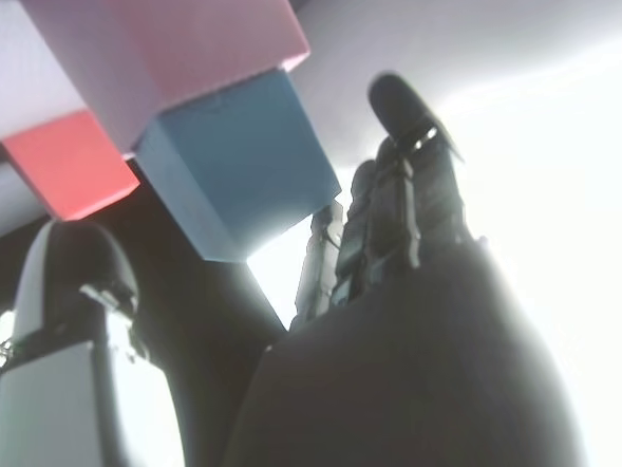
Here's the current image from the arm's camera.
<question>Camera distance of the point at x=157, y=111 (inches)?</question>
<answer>~4.5 inches.</answer>
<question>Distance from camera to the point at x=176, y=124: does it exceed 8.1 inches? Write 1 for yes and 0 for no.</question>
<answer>0</answer>
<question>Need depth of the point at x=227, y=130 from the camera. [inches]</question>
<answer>~5.1 inches.</answer>
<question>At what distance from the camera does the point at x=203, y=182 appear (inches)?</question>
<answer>~4.9 inches.</answer>
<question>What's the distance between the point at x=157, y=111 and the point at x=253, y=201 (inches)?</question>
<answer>~1.6 inches.</answer>
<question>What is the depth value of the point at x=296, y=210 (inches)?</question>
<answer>~5.6 inches.</answer>
